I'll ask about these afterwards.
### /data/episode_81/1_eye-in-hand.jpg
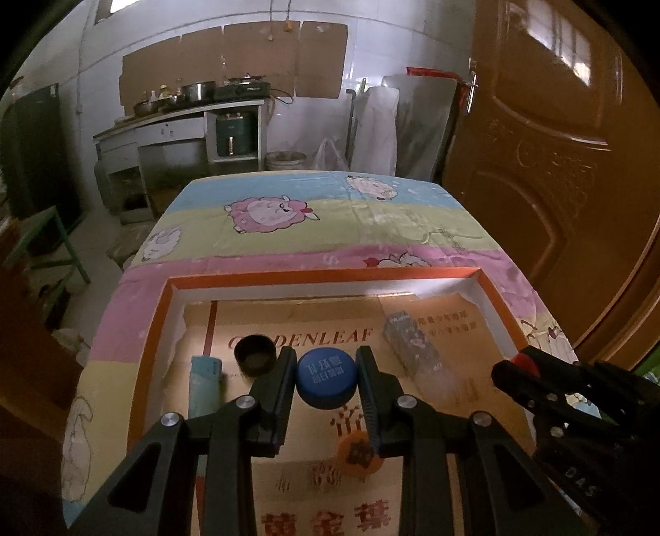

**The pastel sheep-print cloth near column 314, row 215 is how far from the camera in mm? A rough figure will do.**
334 millimetres

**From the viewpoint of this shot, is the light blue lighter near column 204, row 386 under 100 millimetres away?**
no

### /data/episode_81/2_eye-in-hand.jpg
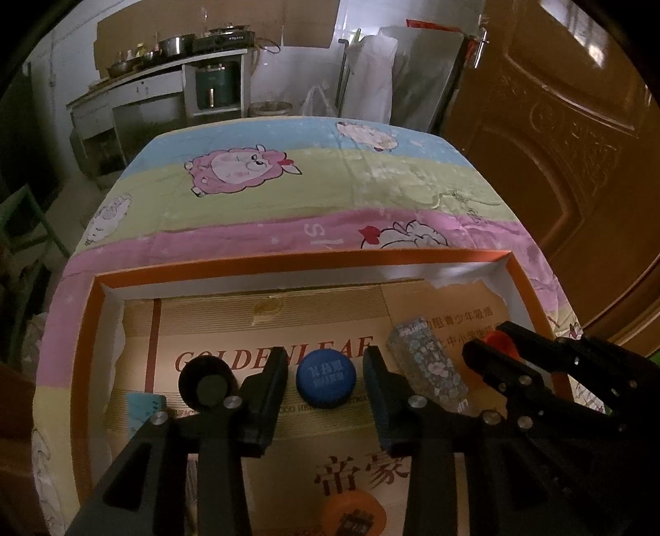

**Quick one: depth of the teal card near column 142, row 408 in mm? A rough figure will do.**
89 millimetres

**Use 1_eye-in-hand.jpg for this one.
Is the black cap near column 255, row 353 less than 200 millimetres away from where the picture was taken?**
yes

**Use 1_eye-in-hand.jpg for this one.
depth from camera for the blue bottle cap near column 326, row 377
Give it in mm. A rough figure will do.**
109 millimetres

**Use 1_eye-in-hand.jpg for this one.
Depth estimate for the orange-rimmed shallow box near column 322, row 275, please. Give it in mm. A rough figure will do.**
209 millimetres

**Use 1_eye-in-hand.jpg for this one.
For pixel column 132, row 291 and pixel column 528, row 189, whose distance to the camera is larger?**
pixel column 528, row 189

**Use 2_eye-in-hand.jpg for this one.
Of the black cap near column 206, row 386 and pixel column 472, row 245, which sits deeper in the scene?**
pixel column 472, row 245

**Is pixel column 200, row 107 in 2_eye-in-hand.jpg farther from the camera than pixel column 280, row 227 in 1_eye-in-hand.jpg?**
yes

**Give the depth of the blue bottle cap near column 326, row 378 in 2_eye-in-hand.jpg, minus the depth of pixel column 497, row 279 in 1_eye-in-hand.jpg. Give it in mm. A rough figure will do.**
-162 millimetres

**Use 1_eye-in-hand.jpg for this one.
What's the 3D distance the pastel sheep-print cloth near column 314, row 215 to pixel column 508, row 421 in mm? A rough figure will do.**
326 millimetres

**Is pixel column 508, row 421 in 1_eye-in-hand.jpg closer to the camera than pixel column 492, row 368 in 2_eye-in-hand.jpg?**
no

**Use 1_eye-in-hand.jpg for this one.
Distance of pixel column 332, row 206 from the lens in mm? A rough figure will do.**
357 millimetres

